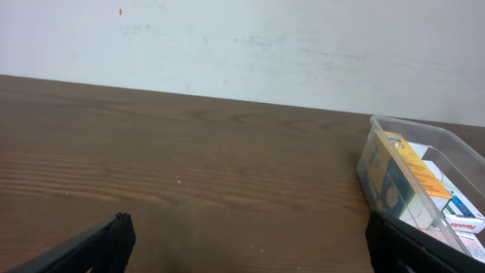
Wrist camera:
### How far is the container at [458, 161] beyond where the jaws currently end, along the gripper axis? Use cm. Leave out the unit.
23.4

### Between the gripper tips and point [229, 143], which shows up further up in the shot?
point [229, 143]

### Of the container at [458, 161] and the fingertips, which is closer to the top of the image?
the container at [458, 161]

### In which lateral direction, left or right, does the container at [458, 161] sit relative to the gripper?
right

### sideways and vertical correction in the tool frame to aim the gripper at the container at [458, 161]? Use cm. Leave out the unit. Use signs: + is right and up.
31.4, -11.7

